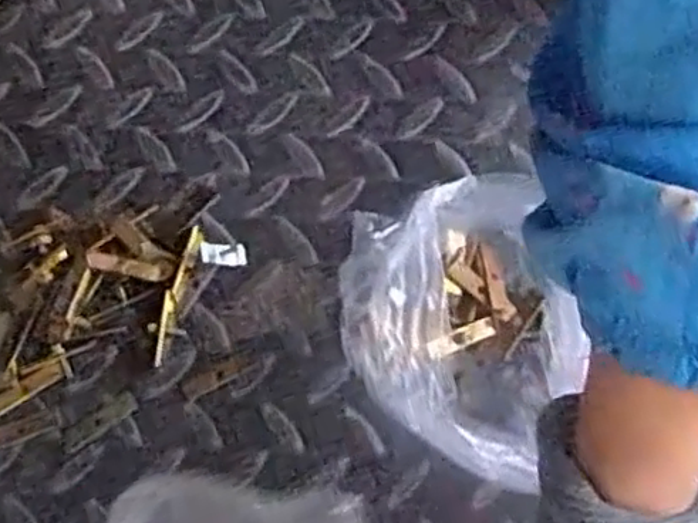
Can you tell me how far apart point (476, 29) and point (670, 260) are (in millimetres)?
320

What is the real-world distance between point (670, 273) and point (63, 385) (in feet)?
1.074

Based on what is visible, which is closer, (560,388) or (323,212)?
(560,388)

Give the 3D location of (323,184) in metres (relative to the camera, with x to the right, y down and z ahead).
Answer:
(-0.013, -0.041, 0.484)

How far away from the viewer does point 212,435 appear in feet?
1.455

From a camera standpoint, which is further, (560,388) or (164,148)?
(164,148)

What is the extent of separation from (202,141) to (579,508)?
310mm

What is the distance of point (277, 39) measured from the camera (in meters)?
0.511

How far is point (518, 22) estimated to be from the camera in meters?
0.505

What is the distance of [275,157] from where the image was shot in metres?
0.490

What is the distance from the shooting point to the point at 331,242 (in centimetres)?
47.1

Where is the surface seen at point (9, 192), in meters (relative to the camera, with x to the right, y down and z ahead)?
(-0.180, -0.037, 0.490)

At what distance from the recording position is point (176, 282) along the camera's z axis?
464 mm

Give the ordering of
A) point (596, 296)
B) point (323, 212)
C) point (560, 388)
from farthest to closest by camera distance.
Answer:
point (323, 212)
point (560, 388)
point (596, 296)

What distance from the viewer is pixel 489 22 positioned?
19.95 inches

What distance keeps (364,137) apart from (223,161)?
76mm

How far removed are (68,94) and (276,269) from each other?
15.5 centimetres

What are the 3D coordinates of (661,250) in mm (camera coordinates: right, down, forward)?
(73, -2, 213)

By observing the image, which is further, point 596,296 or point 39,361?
point 39,361

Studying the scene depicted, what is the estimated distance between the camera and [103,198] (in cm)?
48.1

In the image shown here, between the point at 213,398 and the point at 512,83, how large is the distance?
0.756ft

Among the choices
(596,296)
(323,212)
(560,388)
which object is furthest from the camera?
(323,212)

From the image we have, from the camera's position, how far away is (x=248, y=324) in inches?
18.10
